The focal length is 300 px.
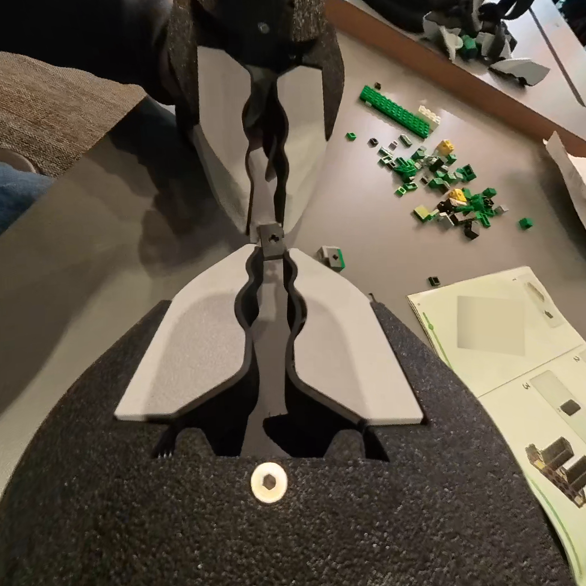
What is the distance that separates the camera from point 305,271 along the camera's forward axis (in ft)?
0.358

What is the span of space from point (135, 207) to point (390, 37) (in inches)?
17.84

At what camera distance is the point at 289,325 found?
20.1 cm

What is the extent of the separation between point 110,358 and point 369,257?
0.710 ft

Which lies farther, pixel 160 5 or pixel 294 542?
pixel 160 5

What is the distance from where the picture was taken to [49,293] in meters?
0.154

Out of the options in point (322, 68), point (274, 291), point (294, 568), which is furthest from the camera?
point (274, 291)

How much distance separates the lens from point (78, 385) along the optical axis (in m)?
0.067

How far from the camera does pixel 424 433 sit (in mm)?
65

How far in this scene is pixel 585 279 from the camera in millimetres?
366

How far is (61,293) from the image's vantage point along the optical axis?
157mm

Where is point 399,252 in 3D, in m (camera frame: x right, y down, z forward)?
(0.093, -0.037, 0.271)

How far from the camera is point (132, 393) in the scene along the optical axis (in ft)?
0.219

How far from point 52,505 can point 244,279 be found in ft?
0.230

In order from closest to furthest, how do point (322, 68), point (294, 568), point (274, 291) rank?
point (294, 568), point (322, 68), point (274, 291)

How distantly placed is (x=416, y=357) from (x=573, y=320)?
34.5 cm

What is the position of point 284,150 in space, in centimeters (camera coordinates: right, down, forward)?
(-0.5, -7.3, 14.8)

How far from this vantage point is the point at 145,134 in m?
0.219

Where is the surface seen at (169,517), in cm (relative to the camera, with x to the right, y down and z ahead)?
(-1.9, 3.3, 4.7)

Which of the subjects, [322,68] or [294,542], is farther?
[322,68]

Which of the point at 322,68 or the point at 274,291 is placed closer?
the point at 322,68

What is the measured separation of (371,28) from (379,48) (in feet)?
0.095

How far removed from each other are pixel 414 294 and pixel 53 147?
1141 mm
